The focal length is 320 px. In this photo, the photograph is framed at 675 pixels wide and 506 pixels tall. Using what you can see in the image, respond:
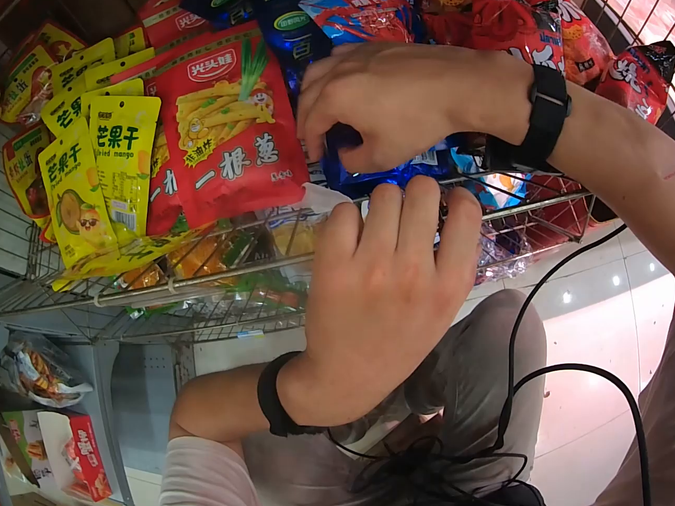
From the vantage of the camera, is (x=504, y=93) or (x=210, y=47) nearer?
(x=504, y=93)

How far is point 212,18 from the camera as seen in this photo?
0.979ft

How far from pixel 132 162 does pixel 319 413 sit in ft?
1.024

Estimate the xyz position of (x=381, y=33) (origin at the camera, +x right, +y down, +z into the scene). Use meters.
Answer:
(0.046, -0.218, 0.265)

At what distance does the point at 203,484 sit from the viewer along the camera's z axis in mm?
243

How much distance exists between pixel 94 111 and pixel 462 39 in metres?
0.429

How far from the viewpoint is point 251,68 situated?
0.969 ft

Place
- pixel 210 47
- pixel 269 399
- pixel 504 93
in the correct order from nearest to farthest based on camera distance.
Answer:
1. pixel 504 93
2. pixel 269 399
3. pixel 210 47

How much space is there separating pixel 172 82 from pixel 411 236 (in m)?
0.315

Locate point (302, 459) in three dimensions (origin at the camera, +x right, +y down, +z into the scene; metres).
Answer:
(-0.047, 0.294, 0.388)

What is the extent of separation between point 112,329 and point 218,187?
44.9 centimetres

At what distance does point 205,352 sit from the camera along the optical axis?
0.960 meters

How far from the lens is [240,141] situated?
0.292 metres

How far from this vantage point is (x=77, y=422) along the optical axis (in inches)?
17.02

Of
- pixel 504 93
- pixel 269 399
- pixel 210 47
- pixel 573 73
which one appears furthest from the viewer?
pixel 210 47

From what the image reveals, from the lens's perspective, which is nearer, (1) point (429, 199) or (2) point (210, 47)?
(1) point (429, 199)

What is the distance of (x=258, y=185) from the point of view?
29.9 centimetres

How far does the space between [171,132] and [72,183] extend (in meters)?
0.163

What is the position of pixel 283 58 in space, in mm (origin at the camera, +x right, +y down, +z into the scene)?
(-54, -199, 283)

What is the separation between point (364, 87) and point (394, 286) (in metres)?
0.126

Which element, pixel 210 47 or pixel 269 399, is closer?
pixel 269 399

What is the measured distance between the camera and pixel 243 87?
295mm

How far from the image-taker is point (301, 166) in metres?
0.314
